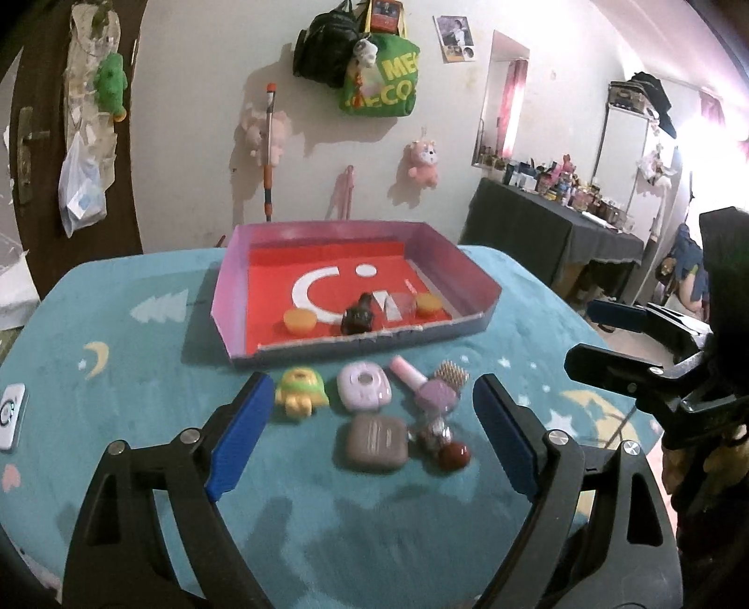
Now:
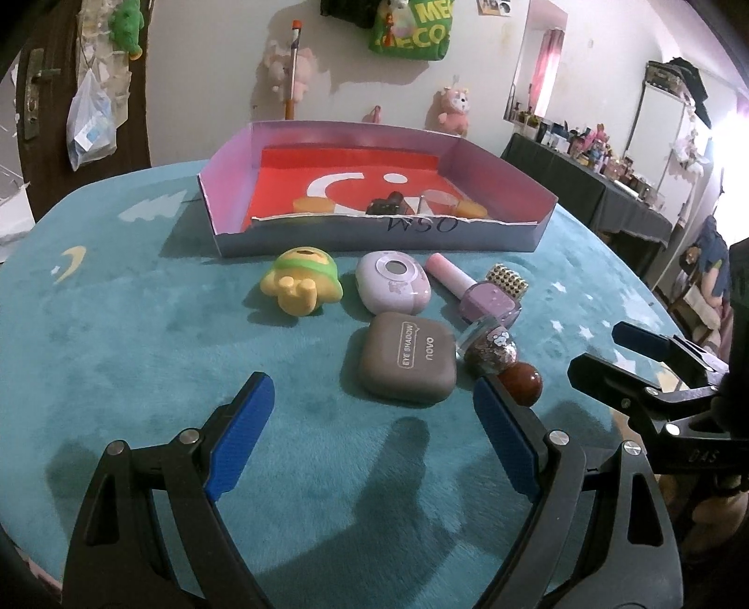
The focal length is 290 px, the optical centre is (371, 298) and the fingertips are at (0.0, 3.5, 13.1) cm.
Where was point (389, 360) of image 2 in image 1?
[362, 448]
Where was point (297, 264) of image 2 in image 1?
[296, 387]
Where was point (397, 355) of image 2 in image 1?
[367, 445]
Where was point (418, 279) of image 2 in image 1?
[381, 386]
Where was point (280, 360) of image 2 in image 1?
[291, 448]
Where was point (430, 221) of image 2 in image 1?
[390, 335]
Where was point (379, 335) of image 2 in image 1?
[355, 433]
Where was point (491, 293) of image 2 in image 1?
[437, 388]
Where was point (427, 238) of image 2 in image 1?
[390, 342]
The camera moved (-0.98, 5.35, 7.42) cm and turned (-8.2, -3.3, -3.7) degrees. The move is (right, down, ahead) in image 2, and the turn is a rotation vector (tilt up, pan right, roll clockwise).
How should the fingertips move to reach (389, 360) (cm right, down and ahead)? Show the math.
In image 1: (362, 448)
Lens distortion: too large to triangulate
Depth by eye ≈ 13.5 cm
Right of the camera = (x - centre x) · depth / focal length = (389 - 371) · 13.5 / 290 = 0.8 cm
Down from the camera = (y - centre y) · depth / focal length = (360 - 298) · 13.5 / 290 = 2.9 cm
From the fingertips = (right, down, depth) - fingertips = (0.8, 2.9, 13.5) - (0.0, 3.5, 13.1) = (0.8, -0.6, 0.4) cm
Between the fingers? maybe
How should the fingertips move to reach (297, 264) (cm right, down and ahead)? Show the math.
In image 1: (296, 387)
Lens distortion: too large to triangulate
Depth by eye ≈ 15.4 cm
Right of the camera ≈ -4.1 cm
Down from the camera ≈ -1.9 cm
From the fingertips = (right, down, depth) - fingertips = (-4.1, -1.9, 15.4) - (0.0, 3.5, 13.1) = (-4.1, -5.4, 2.3) cm
Between the fingers? no
